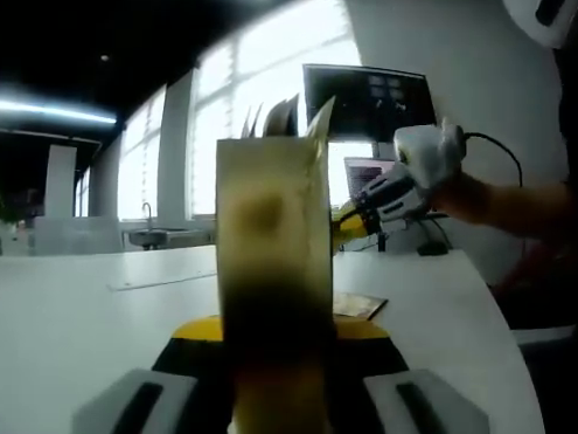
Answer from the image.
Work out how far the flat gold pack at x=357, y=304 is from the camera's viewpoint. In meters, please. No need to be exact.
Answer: Close to 0.32 m.
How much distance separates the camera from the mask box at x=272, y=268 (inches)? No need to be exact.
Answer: Roughly 3 in.
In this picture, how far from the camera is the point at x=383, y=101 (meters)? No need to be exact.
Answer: The camera is 0.99 m from the point at x=383, y=101.
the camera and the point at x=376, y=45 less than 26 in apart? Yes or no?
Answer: no
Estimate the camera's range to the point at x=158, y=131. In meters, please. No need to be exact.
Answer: I'd estimate 2.79 m.
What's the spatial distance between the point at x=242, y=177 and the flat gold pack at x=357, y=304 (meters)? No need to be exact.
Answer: Straight line: 0.30 m.
